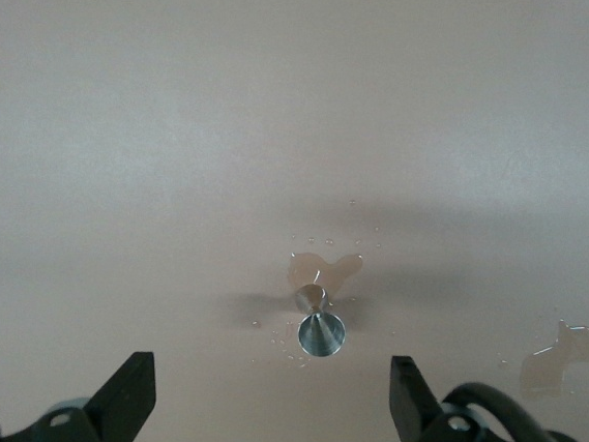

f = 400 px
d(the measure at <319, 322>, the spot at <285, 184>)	7in
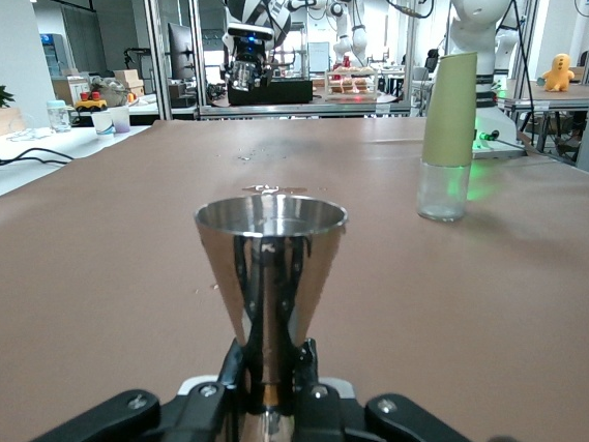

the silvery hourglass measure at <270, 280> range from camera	4in
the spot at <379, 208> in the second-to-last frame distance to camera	20in
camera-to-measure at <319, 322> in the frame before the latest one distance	16in
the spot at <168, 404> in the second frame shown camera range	5in
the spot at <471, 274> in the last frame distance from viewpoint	18in
